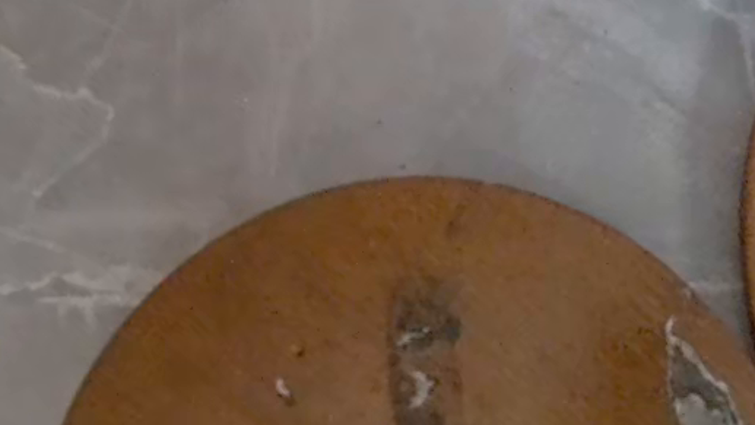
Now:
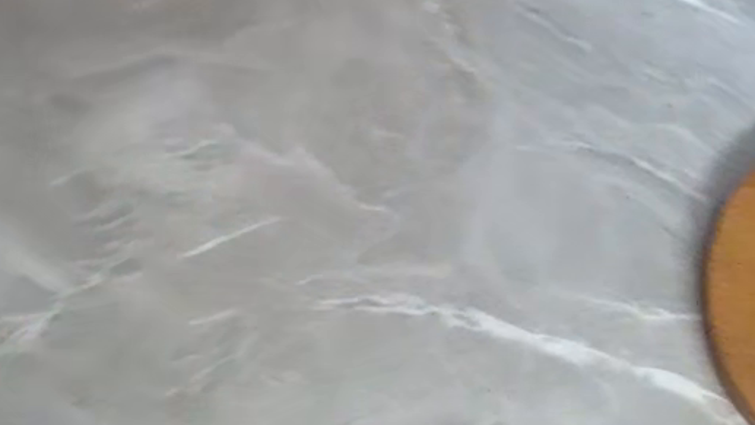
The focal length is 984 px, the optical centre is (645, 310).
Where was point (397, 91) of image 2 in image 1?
out of view
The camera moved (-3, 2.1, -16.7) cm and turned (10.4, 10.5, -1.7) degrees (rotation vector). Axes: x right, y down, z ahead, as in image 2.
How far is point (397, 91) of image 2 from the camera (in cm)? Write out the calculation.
Match in image 1: out of view, so can't triangulate
Depth ~ 30.8 cm
